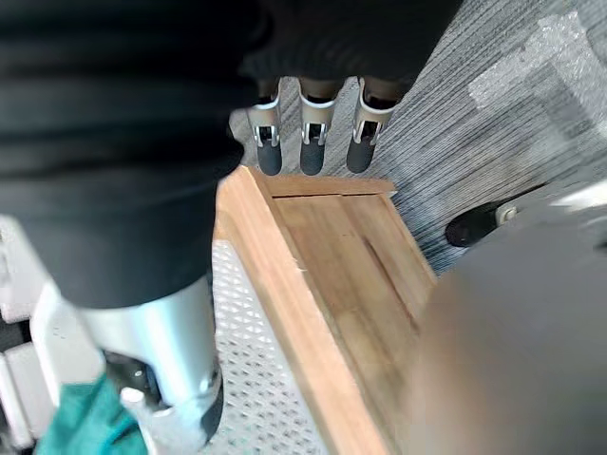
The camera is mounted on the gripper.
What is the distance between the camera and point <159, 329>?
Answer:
It's about 0.062 m away.
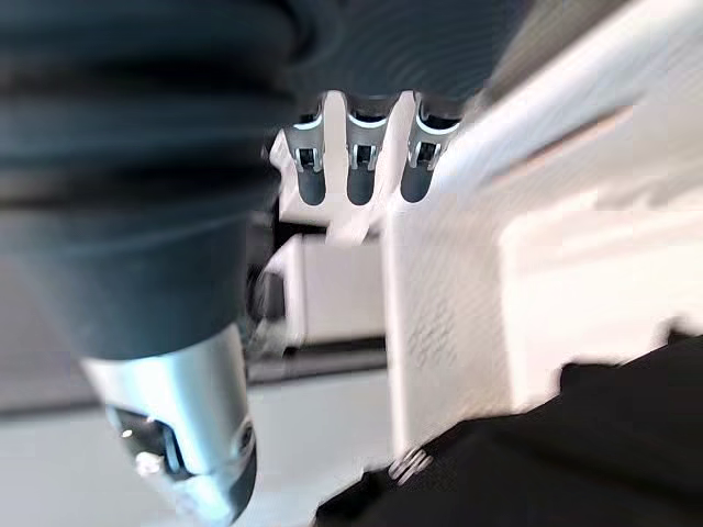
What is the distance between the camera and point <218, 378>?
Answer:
It's about 0.085 m away.
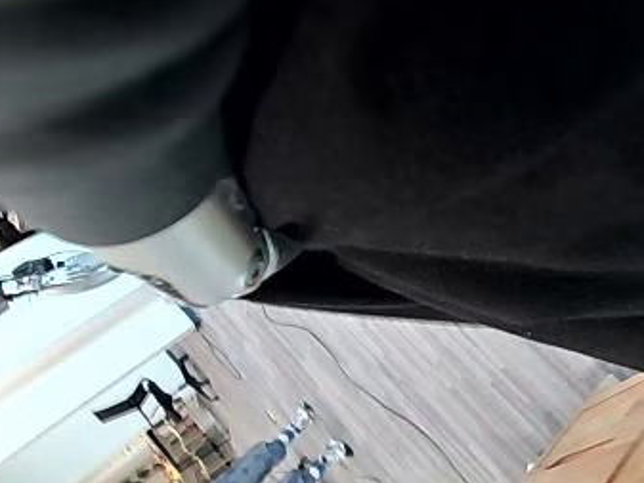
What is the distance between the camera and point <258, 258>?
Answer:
It's about 0.102 m away.
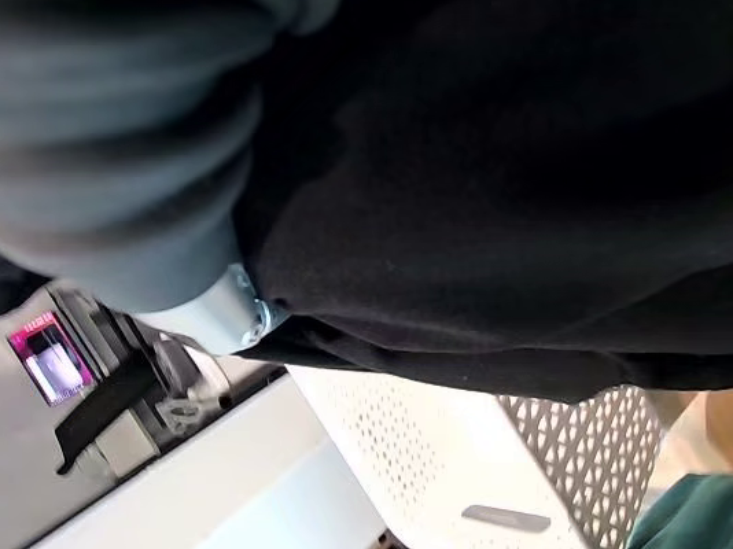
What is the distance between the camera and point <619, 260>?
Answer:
It's about 0.082 m away.
